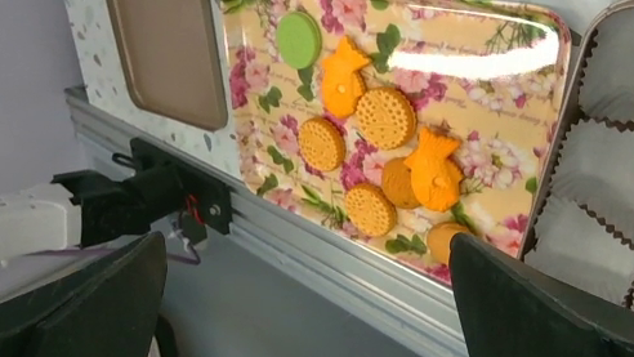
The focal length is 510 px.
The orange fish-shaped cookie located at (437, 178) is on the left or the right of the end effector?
right

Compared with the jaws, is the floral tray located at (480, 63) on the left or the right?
right

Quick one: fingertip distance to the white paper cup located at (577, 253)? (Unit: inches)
10 inches

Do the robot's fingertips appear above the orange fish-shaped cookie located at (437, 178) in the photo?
no

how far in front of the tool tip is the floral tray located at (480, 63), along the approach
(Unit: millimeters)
181 millimeters

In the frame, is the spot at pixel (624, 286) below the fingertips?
yes

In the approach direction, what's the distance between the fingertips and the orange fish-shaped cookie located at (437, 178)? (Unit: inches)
6 inches

